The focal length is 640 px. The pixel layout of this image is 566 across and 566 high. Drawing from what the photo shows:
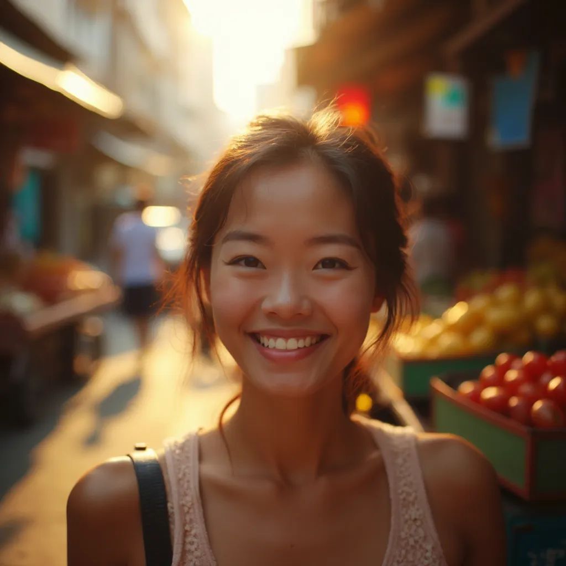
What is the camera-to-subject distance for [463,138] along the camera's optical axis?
6.09 metres

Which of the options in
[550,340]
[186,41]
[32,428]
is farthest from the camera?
[186,41]

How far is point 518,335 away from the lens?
3277 millimetres

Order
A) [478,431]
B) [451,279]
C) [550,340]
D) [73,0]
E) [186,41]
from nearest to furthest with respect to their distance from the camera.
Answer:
[478,431] < [550,340] < [451,279] < [73,0] < [186,41]

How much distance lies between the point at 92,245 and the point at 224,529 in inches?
797

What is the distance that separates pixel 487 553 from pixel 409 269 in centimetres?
79

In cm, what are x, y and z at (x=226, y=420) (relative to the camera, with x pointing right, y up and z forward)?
(-15, -37, 172)

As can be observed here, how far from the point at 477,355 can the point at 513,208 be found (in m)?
3.87

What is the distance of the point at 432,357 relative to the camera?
304 cm

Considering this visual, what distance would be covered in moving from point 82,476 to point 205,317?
529 mm

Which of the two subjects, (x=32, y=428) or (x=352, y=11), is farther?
(x=352, y=11)

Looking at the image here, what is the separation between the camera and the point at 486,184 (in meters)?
6.97

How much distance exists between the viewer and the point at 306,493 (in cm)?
156

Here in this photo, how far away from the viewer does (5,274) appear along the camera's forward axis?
746cm

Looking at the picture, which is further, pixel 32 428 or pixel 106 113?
pixel 106 113

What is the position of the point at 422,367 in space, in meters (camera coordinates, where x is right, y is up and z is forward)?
(0.66, -0.40, 3.04)

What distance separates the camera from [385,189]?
162 centimetres

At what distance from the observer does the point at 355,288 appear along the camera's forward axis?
56.8 inches

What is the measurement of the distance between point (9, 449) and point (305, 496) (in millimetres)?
4430

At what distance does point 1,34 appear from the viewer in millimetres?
5586

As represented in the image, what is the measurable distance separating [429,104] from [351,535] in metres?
4.59

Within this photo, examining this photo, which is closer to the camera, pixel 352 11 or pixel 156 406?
pixel 156 406

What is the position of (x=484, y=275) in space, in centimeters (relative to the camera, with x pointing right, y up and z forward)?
(179, 7, 569)
